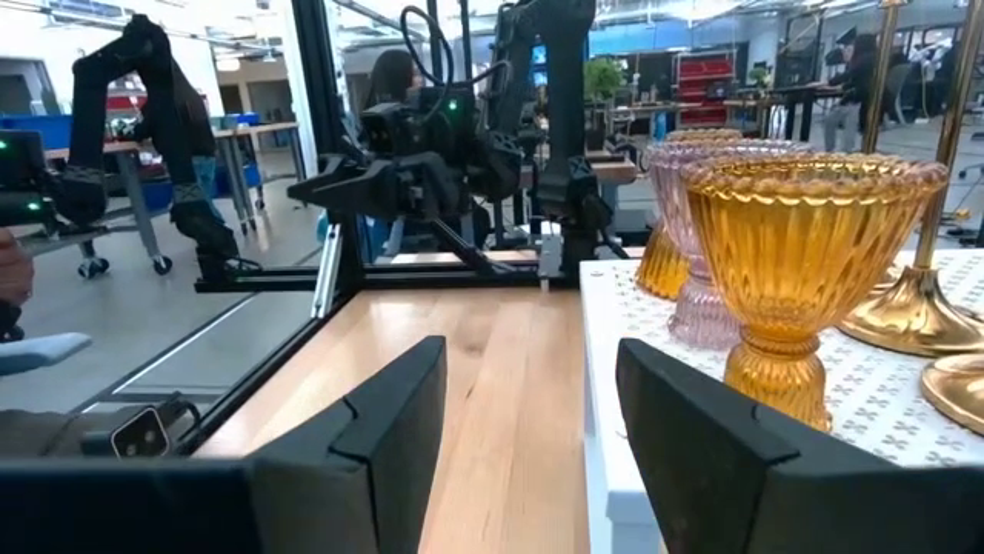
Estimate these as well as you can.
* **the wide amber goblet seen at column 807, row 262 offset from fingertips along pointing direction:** 0.04 m
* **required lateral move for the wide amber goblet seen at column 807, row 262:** Right
